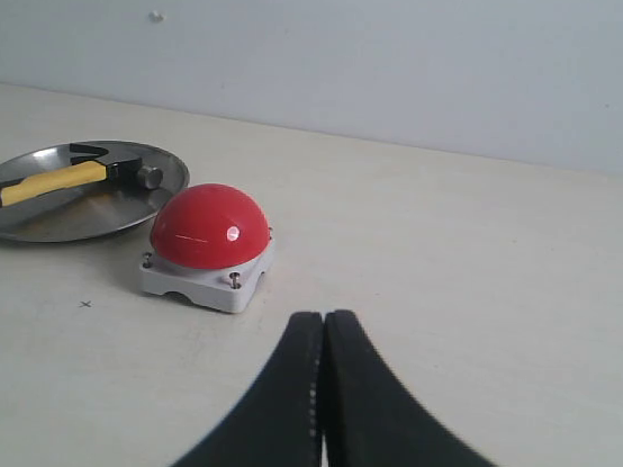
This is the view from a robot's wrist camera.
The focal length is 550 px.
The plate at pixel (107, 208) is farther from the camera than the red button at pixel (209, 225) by 153 millimetres.
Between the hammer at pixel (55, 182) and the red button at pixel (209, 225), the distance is 209 millimetres.
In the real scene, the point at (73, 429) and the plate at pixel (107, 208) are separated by 259 millimetres, point to point.
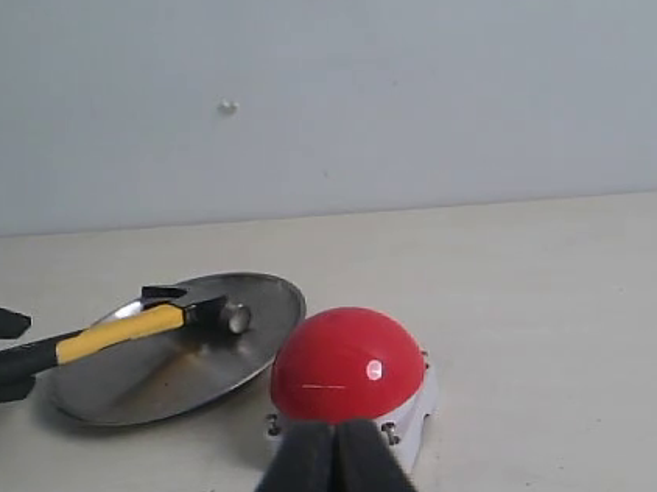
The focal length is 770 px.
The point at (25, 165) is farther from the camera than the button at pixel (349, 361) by 513 millimetres.
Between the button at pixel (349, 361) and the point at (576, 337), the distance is 179 millimetres.
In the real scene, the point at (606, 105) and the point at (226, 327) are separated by 359 millimetres, point to point.
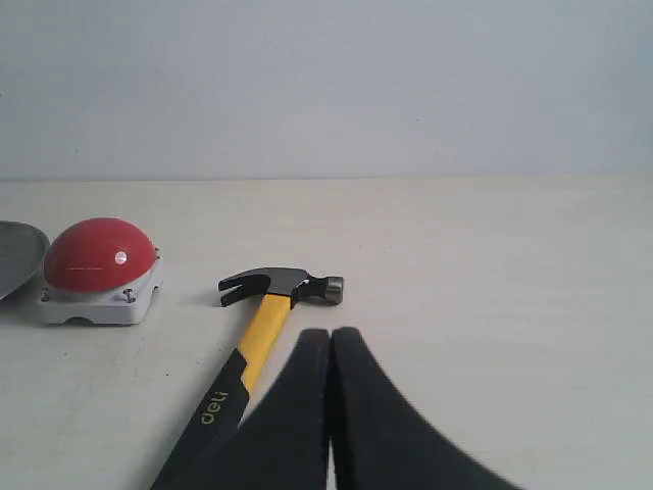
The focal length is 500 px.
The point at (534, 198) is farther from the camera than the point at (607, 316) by 209 millimetres.
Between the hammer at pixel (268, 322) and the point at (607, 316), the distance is 290 millimetres.
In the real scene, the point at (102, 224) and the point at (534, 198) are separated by 505 millimetres, point to point.
